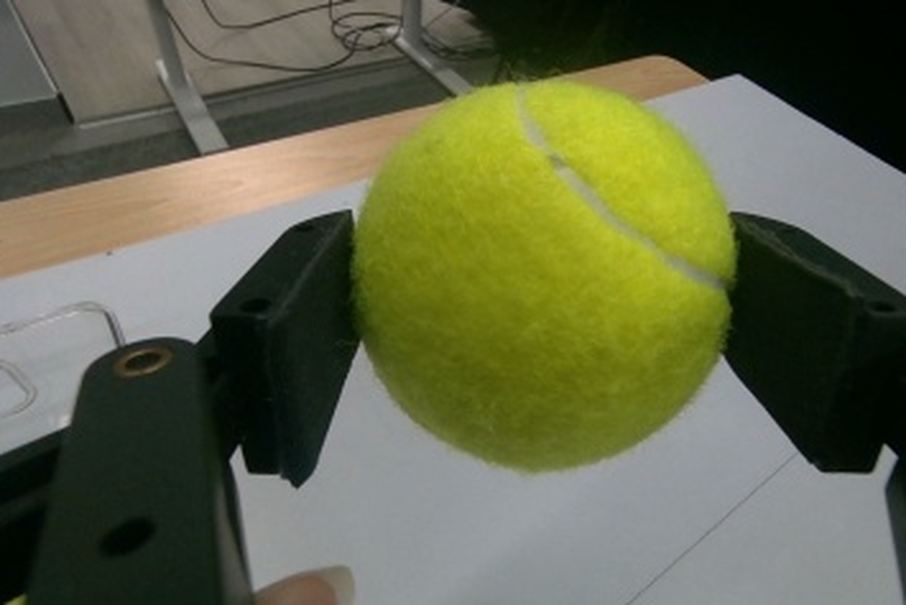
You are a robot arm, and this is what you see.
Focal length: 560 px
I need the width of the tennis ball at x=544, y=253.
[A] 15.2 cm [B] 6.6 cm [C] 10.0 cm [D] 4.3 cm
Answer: B
